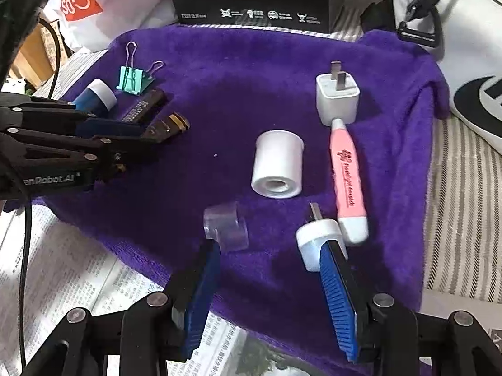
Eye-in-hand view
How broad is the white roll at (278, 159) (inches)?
For the white roll at (278, 159), the width is 1 inch.
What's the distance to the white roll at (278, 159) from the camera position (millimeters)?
The distance between the lens and the white roll at (278, 159) is 153 millimeters.
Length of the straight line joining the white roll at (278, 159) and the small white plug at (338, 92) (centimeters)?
The distance separating the white roll at (278, 159) and the small white plug at (338, 92) is roughly 7 centimeters.
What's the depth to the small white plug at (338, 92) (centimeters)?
The range from the camera to the small white plug at (338, 92) is 18 centimeters.
